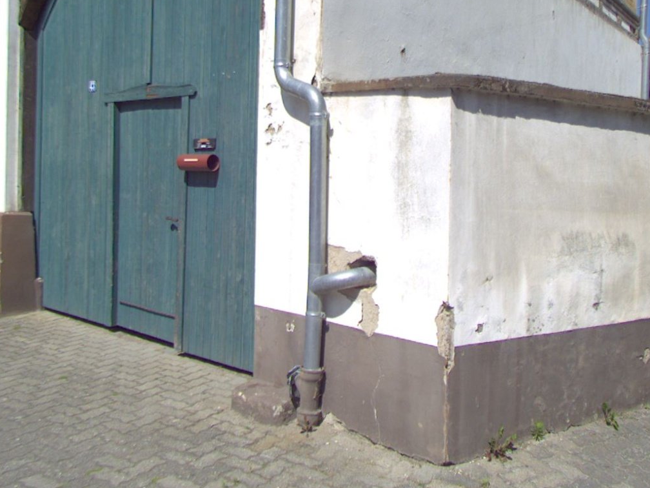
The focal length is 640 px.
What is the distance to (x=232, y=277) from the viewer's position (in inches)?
192

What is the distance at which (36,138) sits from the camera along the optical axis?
6745mm

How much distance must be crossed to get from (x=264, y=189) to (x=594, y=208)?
2.08 meters

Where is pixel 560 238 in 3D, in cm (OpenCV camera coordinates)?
(137, -3, 368)

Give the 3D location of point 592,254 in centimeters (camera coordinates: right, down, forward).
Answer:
(159, 6, 378)

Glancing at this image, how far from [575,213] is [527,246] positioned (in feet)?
1.46

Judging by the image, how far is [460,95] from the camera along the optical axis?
327 cm

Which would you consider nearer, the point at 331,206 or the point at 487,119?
the point at 487,119

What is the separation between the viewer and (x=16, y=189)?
671 centimetres

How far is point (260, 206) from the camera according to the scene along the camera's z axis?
4.24m

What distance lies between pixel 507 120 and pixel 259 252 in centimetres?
179

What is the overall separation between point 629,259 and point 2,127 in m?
6.01

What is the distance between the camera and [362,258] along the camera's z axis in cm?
377

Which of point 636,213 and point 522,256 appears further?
point 636,213

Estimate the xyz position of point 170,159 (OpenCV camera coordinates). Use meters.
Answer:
(-1.29, -0.69, 5.37)

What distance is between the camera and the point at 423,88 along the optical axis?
3357 millimetres

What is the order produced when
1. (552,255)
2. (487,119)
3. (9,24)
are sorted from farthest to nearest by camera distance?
(9,24) → (552,255) → (487,119)

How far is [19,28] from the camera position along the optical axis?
6.55 meters

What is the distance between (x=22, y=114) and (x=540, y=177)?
5.42 m

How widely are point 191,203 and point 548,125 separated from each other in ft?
9.32

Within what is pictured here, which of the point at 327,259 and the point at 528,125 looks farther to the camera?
the point at 327,259

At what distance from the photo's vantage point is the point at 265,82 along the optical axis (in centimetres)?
415

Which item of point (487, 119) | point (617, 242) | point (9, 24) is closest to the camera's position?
point (487, 119)
